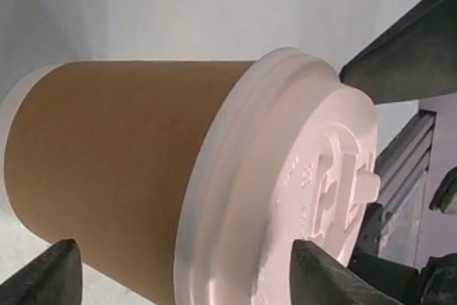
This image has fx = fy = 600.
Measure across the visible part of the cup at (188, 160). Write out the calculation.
Physical span ≈ 7.3 cm
Edge pixels: (109, 275), (259, 60)
Span in the image = √((259 - 109)² + (275 - 60)²) = 262 px
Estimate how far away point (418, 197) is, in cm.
77.1
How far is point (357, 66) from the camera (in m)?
0.196
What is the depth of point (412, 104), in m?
0.666
